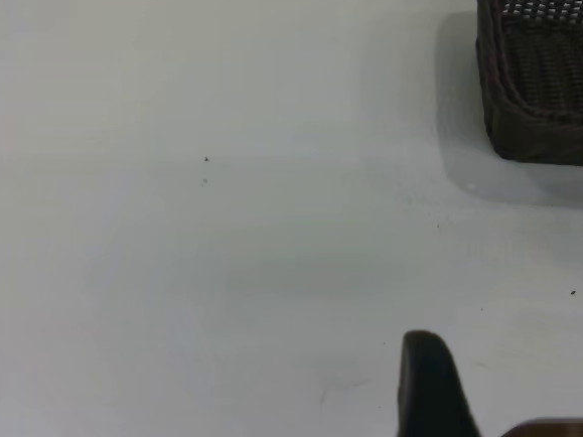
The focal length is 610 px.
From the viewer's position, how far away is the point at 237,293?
451mm

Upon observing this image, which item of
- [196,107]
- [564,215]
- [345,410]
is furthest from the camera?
[196,107]

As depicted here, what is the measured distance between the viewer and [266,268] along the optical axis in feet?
1.512

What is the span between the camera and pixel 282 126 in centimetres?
52.0

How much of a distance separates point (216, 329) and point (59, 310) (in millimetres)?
113

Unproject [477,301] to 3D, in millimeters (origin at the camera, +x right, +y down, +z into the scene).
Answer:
(136, 61, 450)

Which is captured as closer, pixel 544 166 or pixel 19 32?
pixel 544 166

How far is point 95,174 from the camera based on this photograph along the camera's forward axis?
497 mm

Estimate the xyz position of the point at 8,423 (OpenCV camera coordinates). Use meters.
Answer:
(-0.185, 0.135, 0.408)

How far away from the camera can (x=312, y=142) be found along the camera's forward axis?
0.513m

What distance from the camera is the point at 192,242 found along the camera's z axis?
18.51 inches

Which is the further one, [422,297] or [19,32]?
[19,32]

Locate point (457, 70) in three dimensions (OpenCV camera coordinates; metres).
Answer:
(0.146, -0.130, 0.548)

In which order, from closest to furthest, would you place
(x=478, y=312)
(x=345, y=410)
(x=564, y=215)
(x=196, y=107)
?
(x=345, y=410)
(x=478, y=312)
(x=564, y=215)
(x=196, y=107)

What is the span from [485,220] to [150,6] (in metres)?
0.356

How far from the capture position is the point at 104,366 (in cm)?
42.6

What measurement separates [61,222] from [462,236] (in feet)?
1.008

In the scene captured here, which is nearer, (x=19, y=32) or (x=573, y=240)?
(x=573, y=240)

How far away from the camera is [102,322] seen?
0.441 m

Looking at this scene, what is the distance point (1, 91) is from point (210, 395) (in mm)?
318

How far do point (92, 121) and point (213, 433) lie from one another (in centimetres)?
27.5

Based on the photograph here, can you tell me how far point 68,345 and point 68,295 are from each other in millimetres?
38

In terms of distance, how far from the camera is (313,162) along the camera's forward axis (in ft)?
1.653
